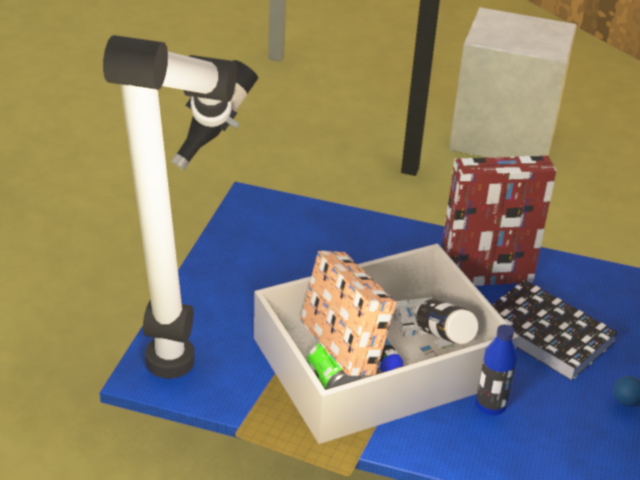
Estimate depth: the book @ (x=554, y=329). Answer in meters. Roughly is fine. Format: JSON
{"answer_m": 2.3}
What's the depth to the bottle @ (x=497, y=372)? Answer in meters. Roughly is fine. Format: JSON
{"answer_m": 2.1}
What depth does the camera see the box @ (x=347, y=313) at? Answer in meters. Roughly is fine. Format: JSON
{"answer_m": 2.0}
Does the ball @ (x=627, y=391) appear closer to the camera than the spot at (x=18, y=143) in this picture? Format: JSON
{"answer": true}
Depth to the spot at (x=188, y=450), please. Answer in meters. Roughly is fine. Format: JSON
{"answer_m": 2.9}
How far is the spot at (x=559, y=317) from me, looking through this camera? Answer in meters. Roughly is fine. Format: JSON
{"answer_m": 2.3}
